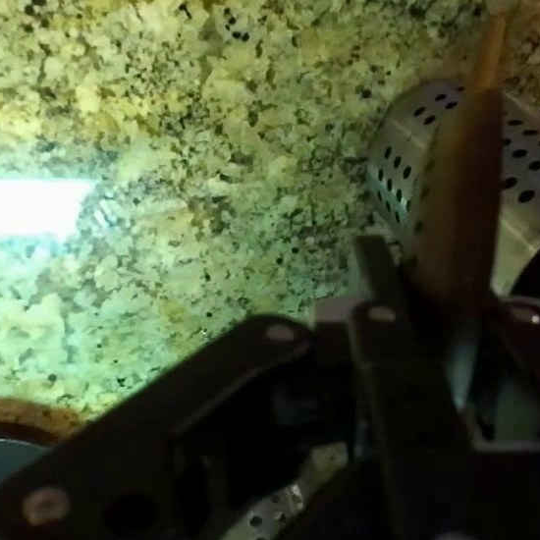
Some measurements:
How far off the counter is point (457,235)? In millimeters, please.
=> 312
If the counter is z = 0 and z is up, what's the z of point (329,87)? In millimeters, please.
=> 0
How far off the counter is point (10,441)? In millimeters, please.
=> 19
